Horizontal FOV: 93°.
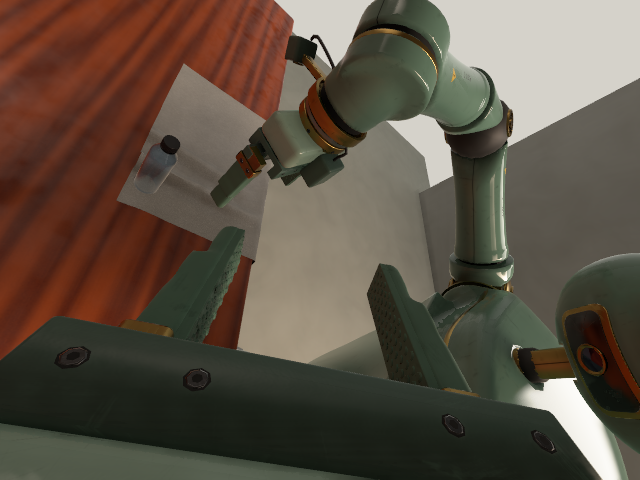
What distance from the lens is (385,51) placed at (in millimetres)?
212

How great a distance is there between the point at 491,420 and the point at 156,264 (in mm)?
522

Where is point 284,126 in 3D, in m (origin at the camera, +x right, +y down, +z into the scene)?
(-0.032, -0.101, 0.269)

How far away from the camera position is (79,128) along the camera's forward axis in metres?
0.486

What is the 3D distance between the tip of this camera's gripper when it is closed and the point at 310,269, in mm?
1646

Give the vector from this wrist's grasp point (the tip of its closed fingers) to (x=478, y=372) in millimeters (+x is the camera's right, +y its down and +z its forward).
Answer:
(164, 121, 149)

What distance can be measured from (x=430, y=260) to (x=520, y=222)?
807mm

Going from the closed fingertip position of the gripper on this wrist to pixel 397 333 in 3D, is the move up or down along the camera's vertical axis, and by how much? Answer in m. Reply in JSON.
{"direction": "down", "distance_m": 0.023}

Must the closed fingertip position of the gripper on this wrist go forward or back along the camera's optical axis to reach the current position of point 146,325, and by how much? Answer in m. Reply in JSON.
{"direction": "back", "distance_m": 0.079}

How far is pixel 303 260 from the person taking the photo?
1.778m

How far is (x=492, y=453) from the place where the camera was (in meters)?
0.057

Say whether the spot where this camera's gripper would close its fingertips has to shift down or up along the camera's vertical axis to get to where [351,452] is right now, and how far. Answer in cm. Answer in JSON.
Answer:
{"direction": "down", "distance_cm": 2.3}

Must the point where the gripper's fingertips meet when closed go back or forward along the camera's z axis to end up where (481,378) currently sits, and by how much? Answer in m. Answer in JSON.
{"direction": "forward", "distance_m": 0.143}

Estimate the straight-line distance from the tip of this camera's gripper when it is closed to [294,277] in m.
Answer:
1.549

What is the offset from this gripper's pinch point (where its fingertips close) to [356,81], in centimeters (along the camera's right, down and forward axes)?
(3.5, -13.9, 9.0)

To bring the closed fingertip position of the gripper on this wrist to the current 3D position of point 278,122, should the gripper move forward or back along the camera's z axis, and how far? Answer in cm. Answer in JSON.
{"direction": "forward", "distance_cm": 11.7}

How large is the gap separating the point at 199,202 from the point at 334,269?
1.414 meters

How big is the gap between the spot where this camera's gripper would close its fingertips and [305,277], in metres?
1.602

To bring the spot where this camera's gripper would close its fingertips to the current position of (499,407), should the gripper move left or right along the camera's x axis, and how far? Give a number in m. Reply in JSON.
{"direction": "right", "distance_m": 0.046}

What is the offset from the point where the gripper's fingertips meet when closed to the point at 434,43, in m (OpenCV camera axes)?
(0.090, -0.157, 0.071)
